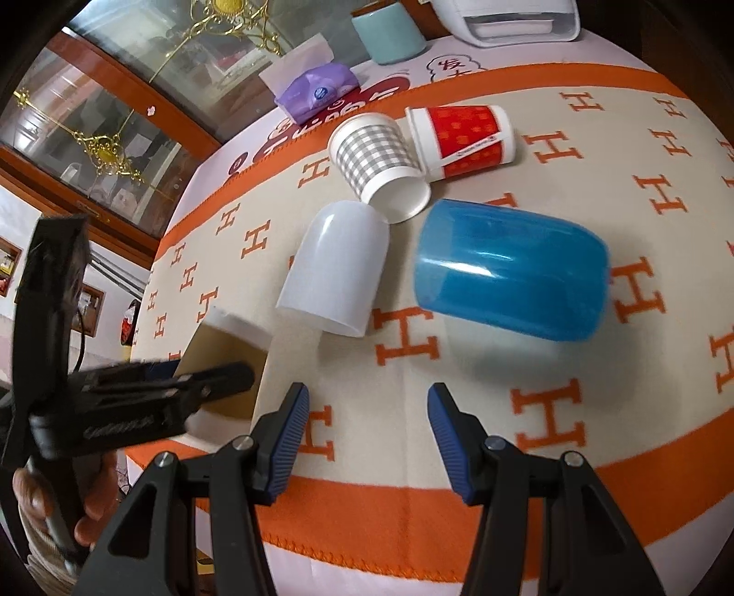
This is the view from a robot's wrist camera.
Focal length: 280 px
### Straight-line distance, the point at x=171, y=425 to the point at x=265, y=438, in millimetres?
55 millimeters

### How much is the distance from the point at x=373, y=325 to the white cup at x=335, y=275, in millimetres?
53 millimeters

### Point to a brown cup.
x=220, y=353

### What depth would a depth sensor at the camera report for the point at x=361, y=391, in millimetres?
196 millimeters

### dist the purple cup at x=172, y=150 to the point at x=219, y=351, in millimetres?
Not in view

